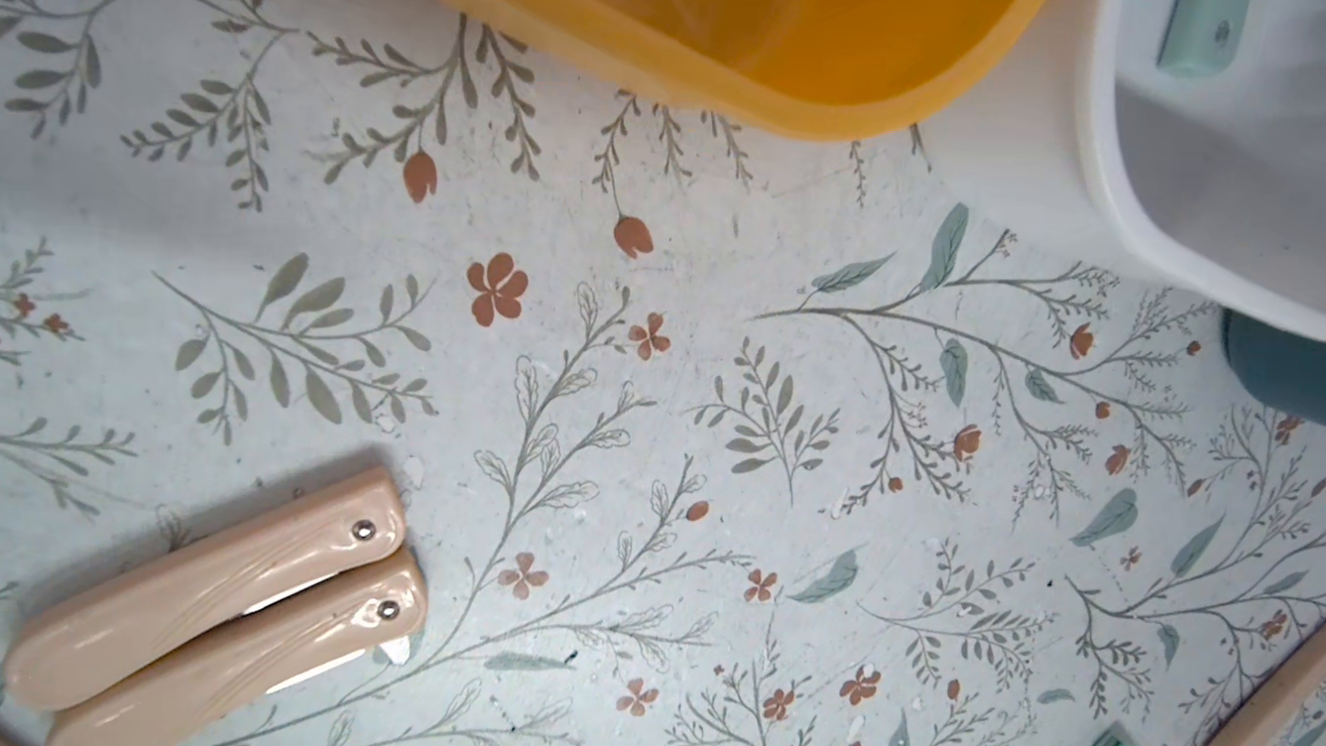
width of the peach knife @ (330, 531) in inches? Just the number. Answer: 0.8
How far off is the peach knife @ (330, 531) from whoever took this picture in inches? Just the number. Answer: 6.8
